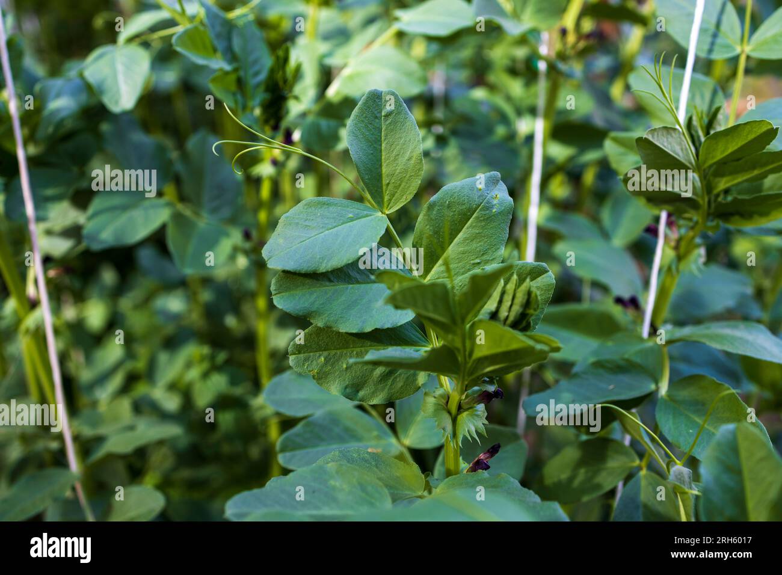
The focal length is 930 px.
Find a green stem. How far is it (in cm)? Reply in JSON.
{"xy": [264, 316], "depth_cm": 71.9}
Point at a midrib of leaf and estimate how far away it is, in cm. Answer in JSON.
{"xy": [362, 348], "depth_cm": 45.9}
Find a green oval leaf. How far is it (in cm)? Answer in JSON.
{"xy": [311, 496], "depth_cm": 40.6}
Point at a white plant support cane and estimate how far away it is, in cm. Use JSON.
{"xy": [535, 198], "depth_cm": 69.3}
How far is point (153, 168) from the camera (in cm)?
71.8
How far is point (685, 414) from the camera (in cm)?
50.2
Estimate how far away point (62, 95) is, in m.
0.663
